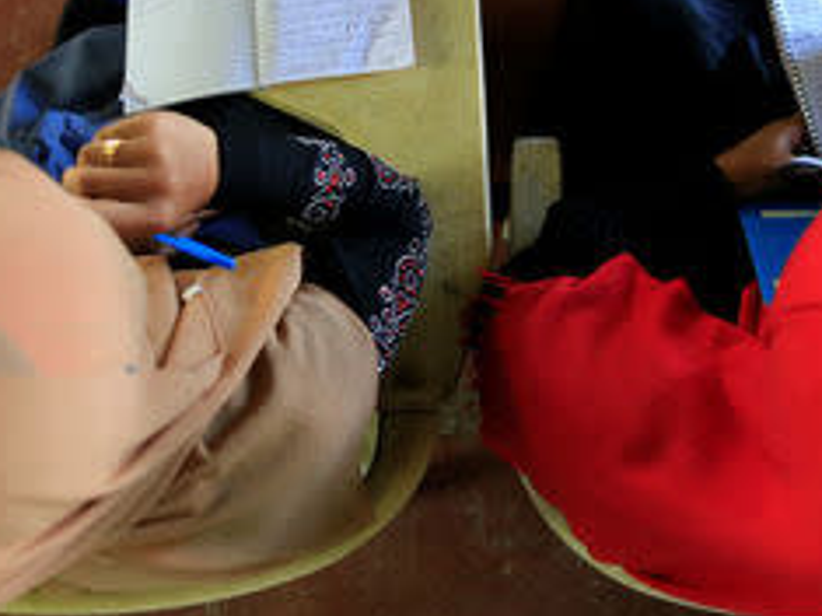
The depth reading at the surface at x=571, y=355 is 876 millimeters.
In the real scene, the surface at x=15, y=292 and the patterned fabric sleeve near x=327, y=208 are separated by 354 millimeters, point to point.
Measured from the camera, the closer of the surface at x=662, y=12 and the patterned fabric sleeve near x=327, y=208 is the patterned fabric sleeve near x=327, y=208.
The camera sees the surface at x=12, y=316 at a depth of 585 millimeters.
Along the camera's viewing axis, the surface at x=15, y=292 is 590 millimeters out.
